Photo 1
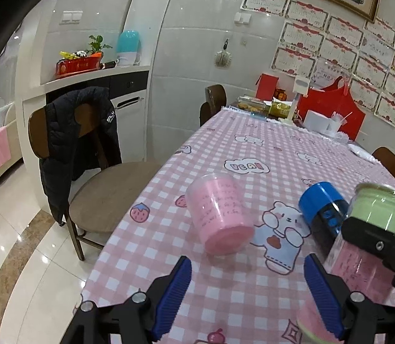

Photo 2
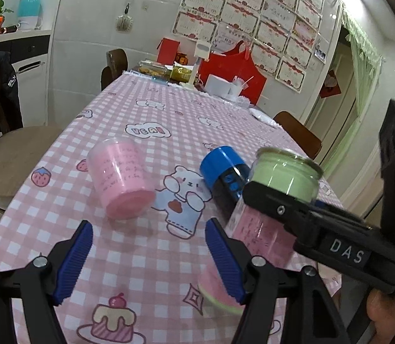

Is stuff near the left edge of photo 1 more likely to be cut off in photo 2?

yes

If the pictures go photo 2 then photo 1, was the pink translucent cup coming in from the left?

yes

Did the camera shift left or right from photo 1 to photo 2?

right

